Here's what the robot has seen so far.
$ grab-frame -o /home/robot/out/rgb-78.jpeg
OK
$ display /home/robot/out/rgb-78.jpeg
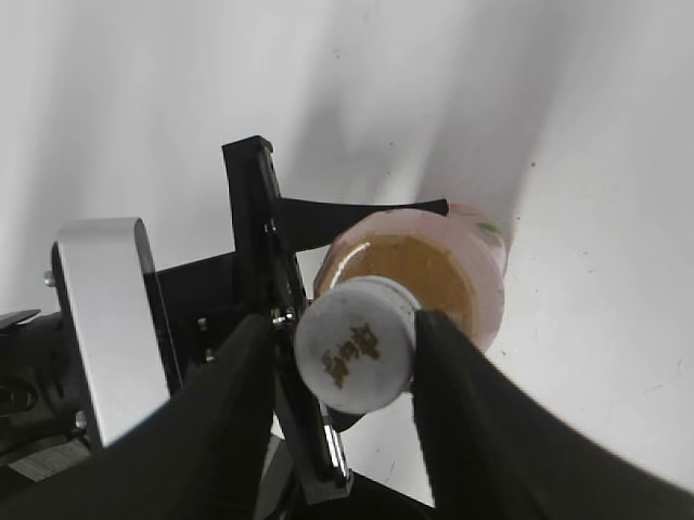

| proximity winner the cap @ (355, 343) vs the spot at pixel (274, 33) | cap @ (355, 343) |
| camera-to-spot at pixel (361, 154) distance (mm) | 334 |
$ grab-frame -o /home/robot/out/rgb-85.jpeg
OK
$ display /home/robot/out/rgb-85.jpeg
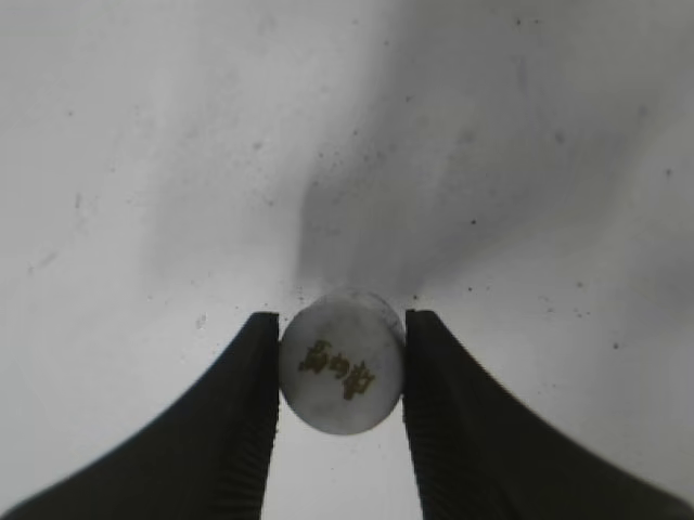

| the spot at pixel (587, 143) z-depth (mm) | 125 |
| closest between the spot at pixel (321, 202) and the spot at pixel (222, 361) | spot at pixel (222, 361) |
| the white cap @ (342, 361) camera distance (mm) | 111 |
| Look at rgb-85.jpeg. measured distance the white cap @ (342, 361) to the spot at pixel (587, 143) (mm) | 76 |
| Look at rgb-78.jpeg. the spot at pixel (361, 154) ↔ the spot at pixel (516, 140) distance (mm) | 93 |
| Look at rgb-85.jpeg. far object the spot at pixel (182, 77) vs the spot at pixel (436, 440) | spot at pixel (182, 77) |
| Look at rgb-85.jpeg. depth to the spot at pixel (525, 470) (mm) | 64 |
